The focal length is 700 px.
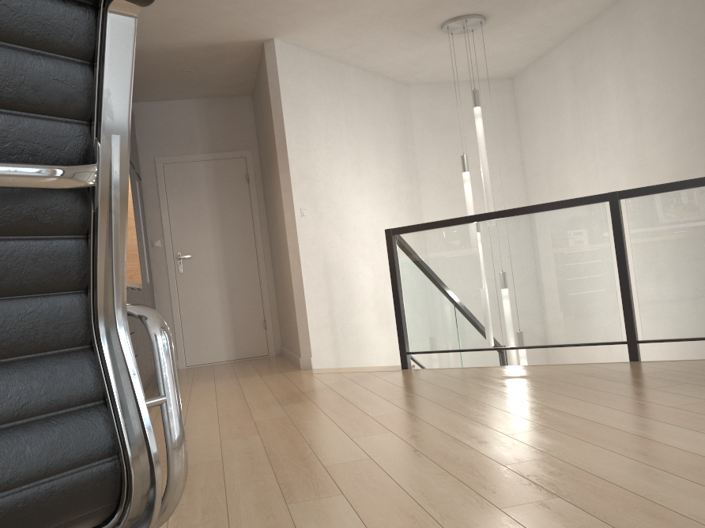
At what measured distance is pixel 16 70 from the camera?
24.5 inches

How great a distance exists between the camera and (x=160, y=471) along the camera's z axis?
2.40 ft

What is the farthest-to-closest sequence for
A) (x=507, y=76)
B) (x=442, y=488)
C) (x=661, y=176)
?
(x=507, y=76), (x=661, y=176), (x=442, y=488)

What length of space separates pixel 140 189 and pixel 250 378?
7.81 ft

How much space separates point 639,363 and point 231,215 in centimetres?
436

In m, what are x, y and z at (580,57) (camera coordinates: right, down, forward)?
(2.09, -1.90, 6.47)

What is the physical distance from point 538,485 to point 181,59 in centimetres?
495

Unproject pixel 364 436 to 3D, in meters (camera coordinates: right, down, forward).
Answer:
(0.05, 0.73, 2.98)

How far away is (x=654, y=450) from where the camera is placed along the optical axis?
7.49 ft

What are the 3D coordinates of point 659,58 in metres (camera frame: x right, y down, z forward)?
(2.35, -1.57, 5.42)

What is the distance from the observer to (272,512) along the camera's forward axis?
2094mm

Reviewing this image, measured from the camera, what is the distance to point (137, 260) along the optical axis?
5.74 m

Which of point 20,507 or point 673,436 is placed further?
point 673,436

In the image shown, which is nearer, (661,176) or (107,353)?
(107,353)

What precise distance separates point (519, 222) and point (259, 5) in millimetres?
2407

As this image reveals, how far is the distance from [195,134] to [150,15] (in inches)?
87.1

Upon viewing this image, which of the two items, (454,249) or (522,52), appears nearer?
(454,249)

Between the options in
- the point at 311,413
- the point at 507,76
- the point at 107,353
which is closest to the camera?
the point at 107,353

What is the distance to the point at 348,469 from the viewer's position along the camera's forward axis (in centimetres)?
248

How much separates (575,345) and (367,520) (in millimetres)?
2727

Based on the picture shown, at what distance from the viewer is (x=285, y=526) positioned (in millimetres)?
1955

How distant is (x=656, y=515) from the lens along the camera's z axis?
5.67 ft

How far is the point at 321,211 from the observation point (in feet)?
19.6
